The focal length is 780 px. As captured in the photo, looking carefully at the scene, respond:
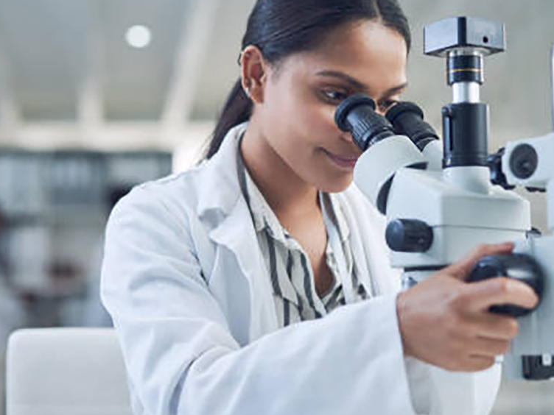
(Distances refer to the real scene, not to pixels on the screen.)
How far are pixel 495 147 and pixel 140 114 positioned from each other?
10.6 feet

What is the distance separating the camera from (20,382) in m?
1.24

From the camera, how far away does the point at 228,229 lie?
1.10m

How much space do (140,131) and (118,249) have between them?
9.22ft

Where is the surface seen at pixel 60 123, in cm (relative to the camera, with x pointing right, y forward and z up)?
(-103, 373, 40)

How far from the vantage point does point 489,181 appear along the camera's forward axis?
720 millimetres

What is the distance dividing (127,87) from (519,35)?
1.88 meters

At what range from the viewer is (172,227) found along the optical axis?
107 cm

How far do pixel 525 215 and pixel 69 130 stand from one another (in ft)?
10.6

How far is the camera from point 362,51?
103 centimetres

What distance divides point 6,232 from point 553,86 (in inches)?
120

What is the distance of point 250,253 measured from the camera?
109 centimetres

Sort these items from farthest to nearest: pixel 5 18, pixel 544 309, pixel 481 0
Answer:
1. pixel 5 18
2. pixel 481 0
3. pixel 544 309

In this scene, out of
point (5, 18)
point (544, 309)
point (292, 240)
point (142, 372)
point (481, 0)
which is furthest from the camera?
point (5, 18)

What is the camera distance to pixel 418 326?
2.14 feet

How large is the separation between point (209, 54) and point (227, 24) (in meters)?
0.22

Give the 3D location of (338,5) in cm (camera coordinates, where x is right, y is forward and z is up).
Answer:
(9, 107, 28)

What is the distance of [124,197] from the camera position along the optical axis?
1.14m

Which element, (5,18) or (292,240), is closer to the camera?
(292,240)

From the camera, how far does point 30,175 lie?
358cm

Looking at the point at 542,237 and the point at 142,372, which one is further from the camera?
the point at 142,372

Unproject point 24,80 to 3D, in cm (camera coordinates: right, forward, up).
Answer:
(-118, 368, 59)

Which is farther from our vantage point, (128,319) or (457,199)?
(128,319)
